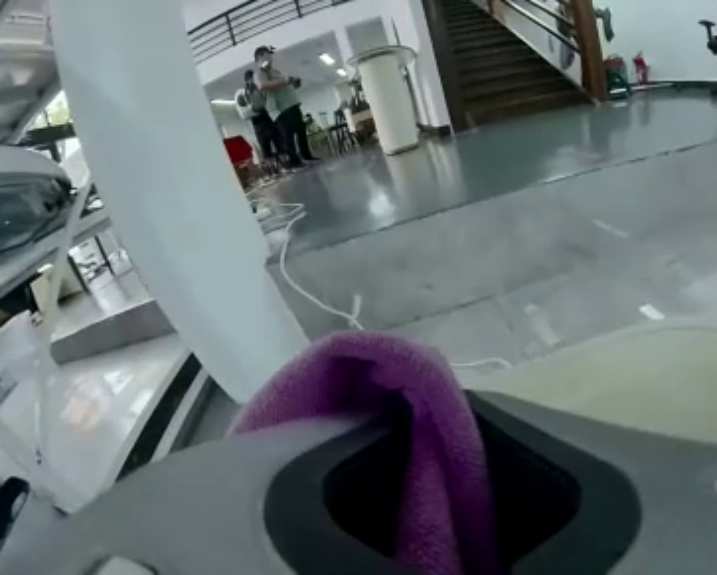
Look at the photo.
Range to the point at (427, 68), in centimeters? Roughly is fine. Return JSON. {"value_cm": 190}
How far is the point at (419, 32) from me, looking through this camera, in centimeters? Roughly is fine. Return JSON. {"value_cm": 176}
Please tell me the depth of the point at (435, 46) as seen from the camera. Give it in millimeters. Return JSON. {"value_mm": 1795}
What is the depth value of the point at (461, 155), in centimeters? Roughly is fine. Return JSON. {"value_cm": 125}
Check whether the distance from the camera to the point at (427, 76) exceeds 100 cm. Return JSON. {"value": true}
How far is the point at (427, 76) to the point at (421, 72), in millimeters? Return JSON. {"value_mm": 74}
